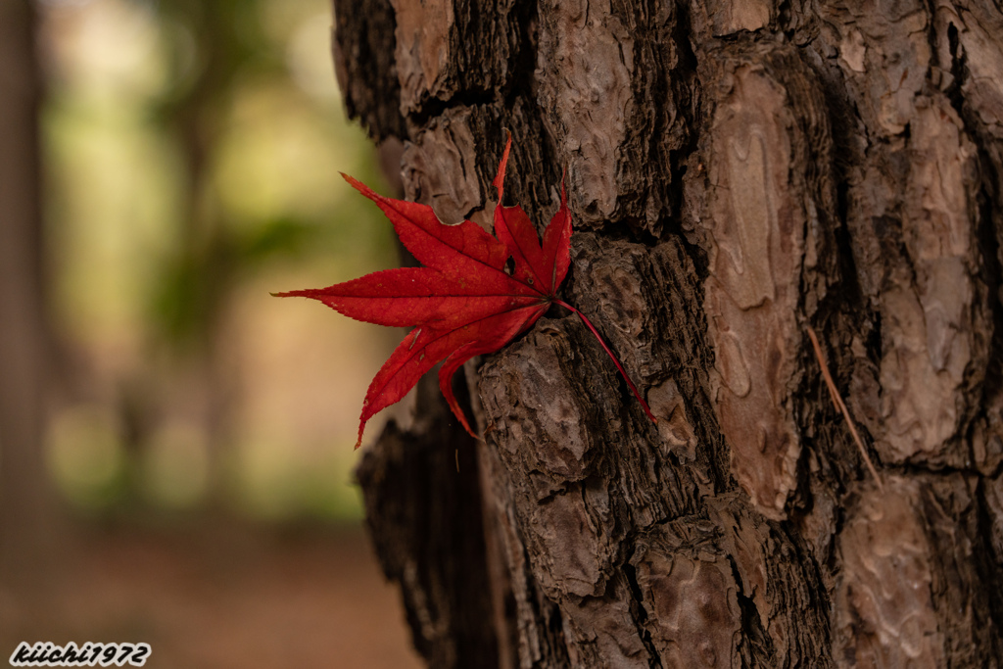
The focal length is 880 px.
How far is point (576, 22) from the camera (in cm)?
19.5
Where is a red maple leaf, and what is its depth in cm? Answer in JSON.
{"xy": [455, 292], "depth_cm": 19.8}
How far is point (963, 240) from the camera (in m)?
0.171
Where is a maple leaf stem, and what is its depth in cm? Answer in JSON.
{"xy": [611, 358], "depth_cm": 19.6}
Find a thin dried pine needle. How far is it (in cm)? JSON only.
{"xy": [841, 406], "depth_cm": 17.9}
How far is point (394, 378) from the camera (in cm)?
19.8
